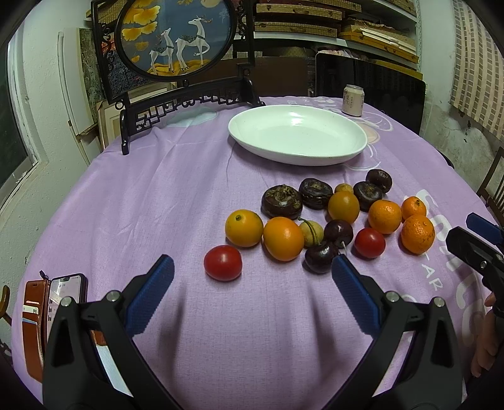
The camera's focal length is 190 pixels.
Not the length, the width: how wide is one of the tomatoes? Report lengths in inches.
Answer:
My estimate is 1.2 in.
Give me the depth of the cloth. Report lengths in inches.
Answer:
Somewhere near 9.6 in.
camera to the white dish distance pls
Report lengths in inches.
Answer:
Maybe 14.0 in.
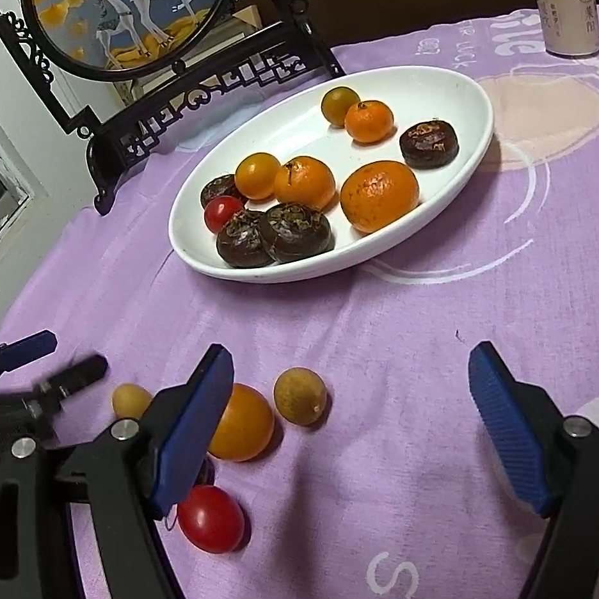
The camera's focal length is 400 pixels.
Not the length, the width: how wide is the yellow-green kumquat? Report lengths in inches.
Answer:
My estimate is 1.0 in.
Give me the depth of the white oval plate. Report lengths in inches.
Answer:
Somewhere near 14.5 in.
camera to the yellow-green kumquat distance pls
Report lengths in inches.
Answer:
Maybe 6.2 in.
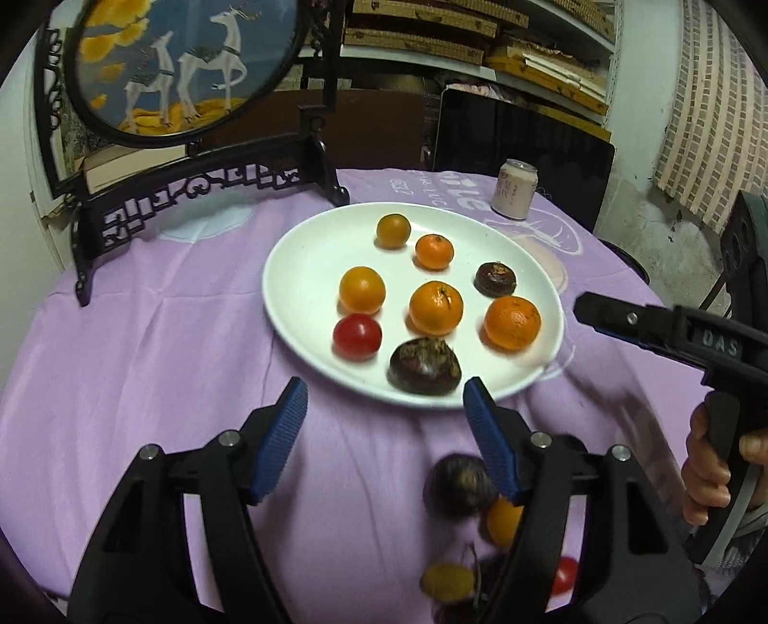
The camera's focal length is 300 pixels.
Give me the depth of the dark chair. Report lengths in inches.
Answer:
Somewhere near 36.8 in.
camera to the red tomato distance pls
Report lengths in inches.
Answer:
Maybe 7.2 in.
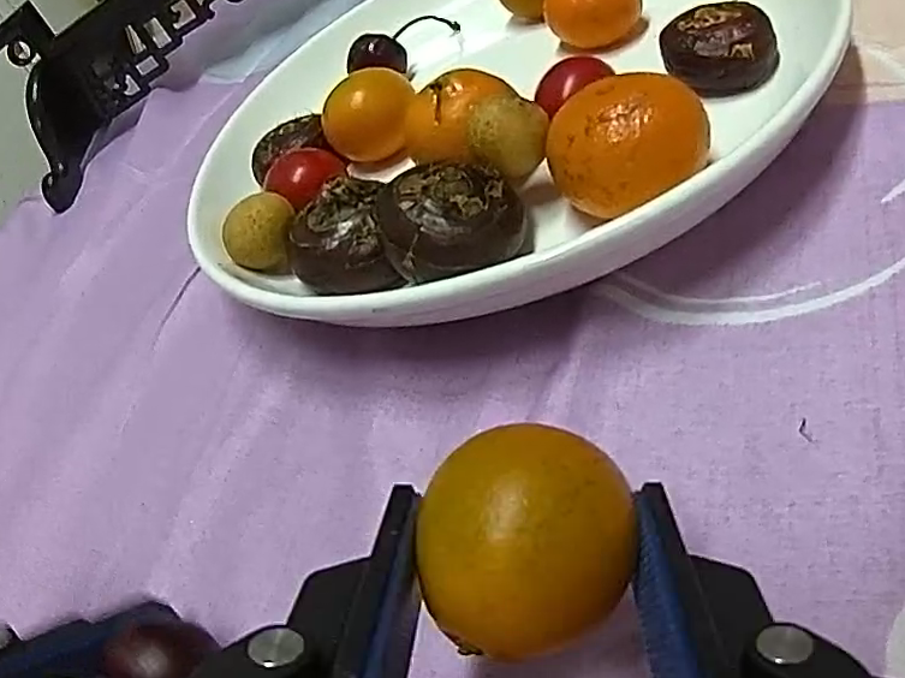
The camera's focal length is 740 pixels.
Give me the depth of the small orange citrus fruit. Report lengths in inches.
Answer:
Somewhere near 3.9 in.
